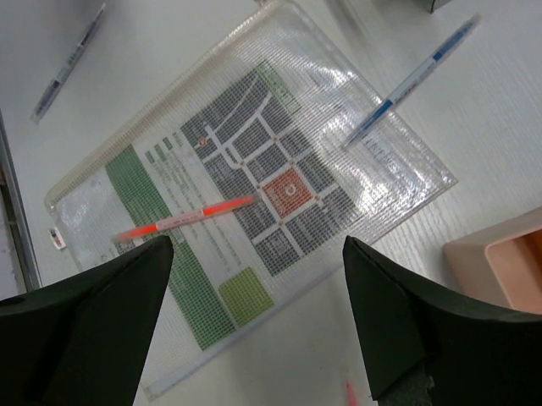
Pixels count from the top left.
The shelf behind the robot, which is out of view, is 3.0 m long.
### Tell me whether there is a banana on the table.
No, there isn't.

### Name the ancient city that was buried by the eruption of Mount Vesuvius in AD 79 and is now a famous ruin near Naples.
The city was Pompeii.

### Does the camera see the pouch at (254, 178) from a shorter distance than the surface at (27, 207)?
Yes.

### What distance is the orange pen at (186, 217) from the camera at? Answer in centimeters. Digits only.
30.1

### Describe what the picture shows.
A gripper is above a white surface with a clear mesh zip pouch holding a printed map, several pens lying around and on it, and part of a pinkish-orange container at the right.

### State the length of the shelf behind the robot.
The shelf is 3.0 m long.

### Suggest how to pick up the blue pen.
Grip it gently around the middle.

